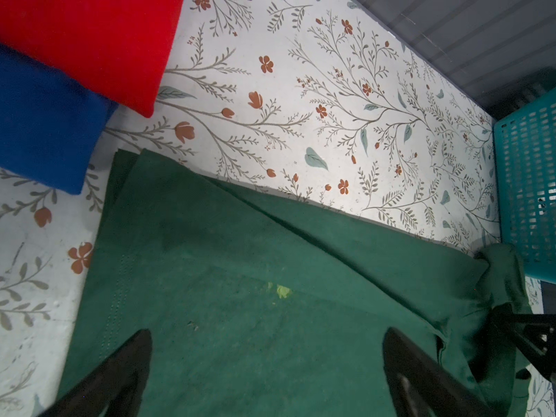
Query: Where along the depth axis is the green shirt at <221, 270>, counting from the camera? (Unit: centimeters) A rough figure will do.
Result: 18 centimeters
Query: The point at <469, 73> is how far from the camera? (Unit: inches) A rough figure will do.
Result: 18 inches
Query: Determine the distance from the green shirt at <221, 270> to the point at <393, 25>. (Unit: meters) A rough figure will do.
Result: 0.44 meters
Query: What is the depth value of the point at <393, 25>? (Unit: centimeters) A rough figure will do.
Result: 38 centimeters
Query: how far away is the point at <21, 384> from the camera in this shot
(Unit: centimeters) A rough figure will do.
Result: 12 centimeters
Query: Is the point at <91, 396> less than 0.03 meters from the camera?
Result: no
